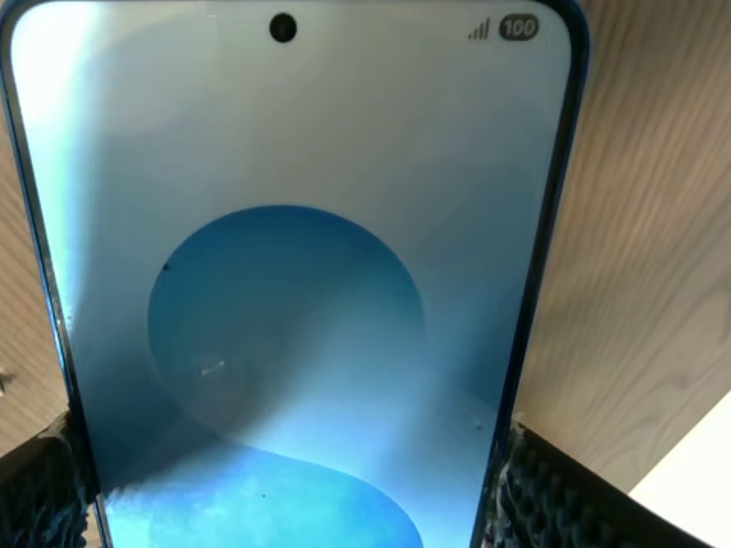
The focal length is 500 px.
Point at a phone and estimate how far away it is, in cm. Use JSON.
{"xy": [291, 157], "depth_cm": 7.1}
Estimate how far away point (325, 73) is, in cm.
6.7
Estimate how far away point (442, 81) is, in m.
0.067
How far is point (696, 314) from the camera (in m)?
0.313
